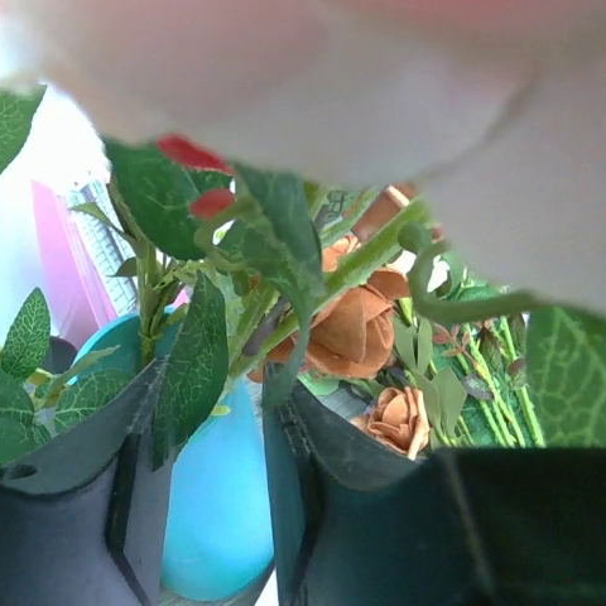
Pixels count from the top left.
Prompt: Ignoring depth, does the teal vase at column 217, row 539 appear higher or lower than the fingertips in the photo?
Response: lower

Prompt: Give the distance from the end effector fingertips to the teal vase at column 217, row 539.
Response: ~18.4 centimetres

